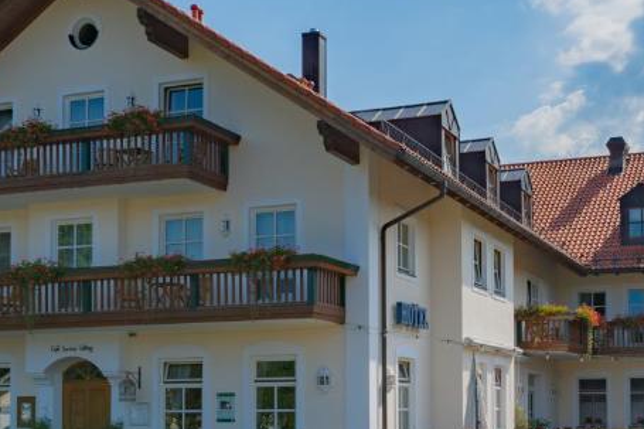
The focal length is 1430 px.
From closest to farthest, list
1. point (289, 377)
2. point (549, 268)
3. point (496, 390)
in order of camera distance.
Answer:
point (289, 377) → point (496, 390) → point (549, 268)

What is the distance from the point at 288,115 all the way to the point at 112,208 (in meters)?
4.03

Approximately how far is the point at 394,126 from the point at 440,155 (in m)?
1.18

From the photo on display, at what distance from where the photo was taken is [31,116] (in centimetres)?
2964

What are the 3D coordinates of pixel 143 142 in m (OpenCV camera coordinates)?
(-3.29, -1.34, 26.50)

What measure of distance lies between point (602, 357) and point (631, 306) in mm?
1999

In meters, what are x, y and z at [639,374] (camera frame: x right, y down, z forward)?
(8.53, 4.30, 38.43)

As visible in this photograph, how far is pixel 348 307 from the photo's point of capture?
26420 mm

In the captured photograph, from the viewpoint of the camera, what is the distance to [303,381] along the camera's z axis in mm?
26754

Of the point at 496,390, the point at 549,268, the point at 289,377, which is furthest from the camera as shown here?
the point at 549,268

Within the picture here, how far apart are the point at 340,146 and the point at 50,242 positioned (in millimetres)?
6621

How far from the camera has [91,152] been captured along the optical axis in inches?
1071

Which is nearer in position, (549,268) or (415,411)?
(415,411)

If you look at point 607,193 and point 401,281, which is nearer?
point 401,281

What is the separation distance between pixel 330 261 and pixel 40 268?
18.8ft

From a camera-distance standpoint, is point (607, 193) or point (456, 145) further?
point (607, 193)

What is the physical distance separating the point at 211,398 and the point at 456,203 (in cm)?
651

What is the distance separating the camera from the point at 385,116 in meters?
31.0

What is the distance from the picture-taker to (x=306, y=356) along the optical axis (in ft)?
87.9

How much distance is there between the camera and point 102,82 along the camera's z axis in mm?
28883

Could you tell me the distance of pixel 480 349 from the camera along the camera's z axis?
31086 millimetres

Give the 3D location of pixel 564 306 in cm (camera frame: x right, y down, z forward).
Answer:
(656, 249, 3867)

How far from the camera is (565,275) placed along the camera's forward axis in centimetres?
4068
